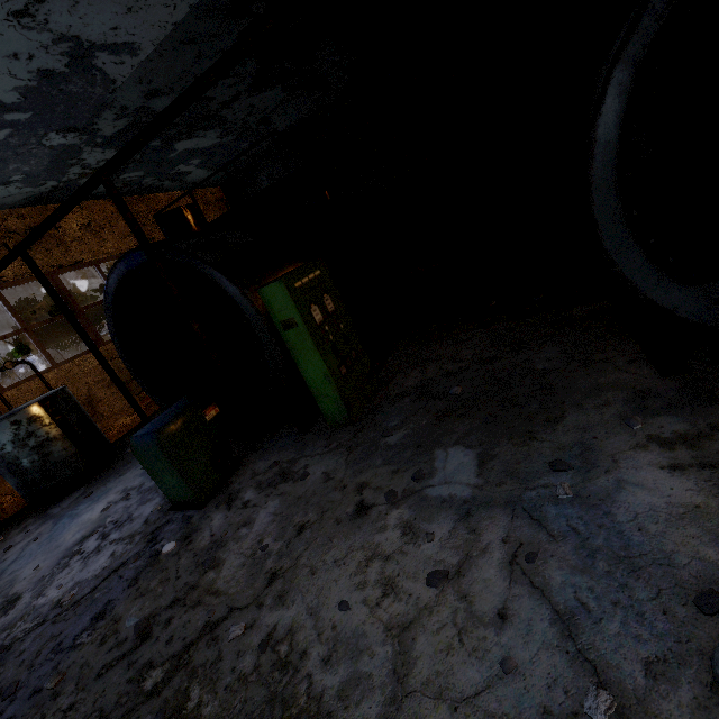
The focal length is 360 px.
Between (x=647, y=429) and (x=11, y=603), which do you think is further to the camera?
(x=11, y=603)

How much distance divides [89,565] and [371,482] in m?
4.41

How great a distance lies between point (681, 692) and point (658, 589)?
0.53 metres

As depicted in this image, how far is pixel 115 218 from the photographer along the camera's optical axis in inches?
491

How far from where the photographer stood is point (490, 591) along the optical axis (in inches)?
102

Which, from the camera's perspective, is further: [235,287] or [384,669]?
[235,287]

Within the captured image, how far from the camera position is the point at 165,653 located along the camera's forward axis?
10.8ft

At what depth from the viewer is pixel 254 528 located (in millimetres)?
4367

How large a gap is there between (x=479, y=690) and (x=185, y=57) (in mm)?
10336

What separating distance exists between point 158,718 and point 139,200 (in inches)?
602

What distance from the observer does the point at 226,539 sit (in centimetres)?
440

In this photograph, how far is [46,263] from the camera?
10.4 meters

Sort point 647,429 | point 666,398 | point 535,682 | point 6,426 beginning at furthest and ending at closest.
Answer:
point 6,426, point 666,398, point 647,429, point 535,682

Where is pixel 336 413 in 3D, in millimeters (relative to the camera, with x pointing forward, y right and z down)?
(5648, -362, 856)

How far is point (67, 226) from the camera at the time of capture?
438 inches

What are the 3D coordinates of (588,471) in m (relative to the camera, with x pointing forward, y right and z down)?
(3.15, 2.00, 0.98)

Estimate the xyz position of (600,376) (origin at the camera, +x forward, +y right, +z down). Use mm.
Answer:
(4211, 2823, 204)

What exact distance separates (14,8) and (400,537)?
808cm

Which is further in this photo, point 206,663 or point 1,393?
point 1,393

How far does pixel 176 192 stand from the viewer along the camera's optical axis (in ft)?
49.2

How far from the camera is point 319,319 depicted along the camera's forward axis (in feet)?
17.8

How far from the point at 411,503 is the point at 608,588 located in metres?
1.72

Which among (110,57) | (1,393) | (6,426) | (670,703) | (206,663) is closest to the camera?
(670,703)
